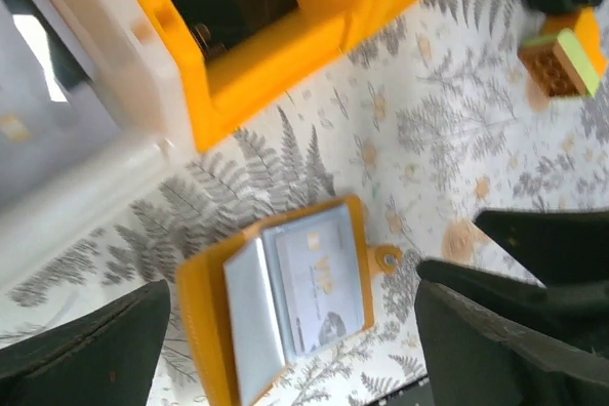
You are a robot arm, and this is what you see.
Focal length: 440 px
required lateral move for the orange card holder @ (201, 283): left
the orange card holder @ (201, 283) observed depth (cm): 21.9
